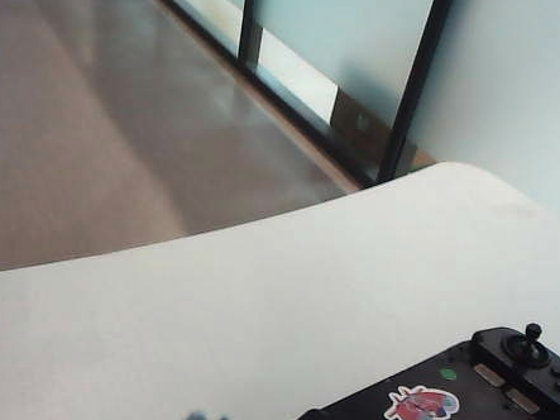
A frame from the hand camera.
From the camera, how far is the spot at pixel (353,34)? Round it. 2.1 m
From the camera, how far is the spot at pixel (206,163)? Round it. 2.1 m
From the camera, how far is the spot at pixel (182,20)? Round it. 3.3 m
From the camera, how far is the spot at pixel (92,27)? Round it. 3.0 m
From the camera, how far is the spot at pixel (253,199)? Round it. 2.0 m
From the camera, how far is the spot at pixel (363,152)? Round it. 2.2 m
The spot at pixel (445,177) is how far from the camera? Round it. 0.7 m
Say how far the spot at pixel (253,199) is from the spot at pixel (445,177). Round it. 1.3 m
